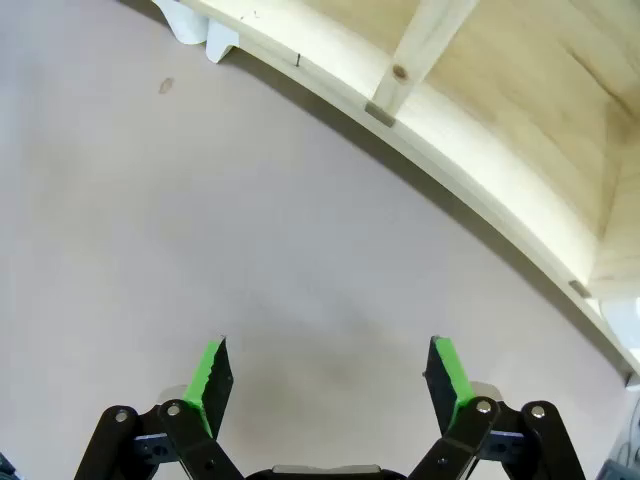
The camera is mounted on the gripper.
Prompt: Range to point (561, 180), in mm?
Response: About 218 mm from the camera.

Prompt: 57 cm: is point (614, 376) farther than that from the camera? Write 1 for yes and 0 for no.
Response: 0

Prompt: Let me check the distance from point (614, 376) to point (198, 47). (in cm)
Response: Approximately 52.8 cm.

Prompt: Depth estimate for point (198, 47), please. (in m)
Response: Maybe 0.273 m.

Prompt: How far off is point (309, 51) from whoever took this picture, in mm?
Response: Roughly 207 mm from the viewpoint.

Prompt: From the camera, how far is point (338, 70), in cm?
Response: That's 20.6 cm.

